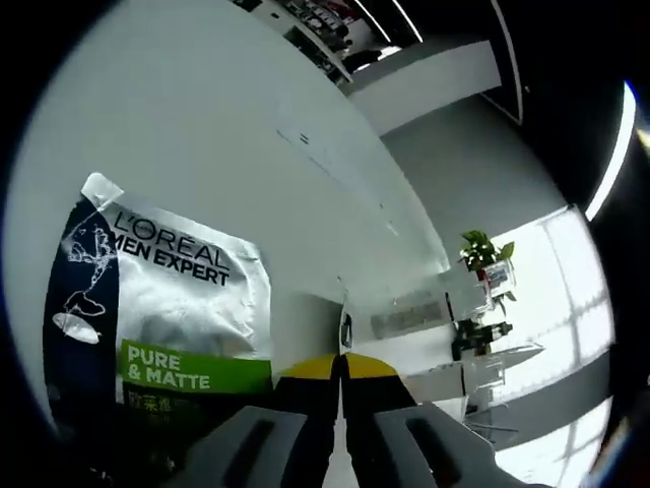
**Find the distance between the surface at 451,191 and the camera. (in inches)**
It's 91.4in away.

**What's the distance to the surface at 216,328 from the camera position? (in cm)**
It's 11.3cm away.

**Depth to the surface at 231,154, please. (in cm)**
About 17.2cm from the camera.

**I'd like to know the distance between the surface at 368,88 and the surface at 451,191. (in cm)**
158.6cm

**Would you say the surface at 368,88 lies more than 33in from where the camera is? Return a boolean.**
True

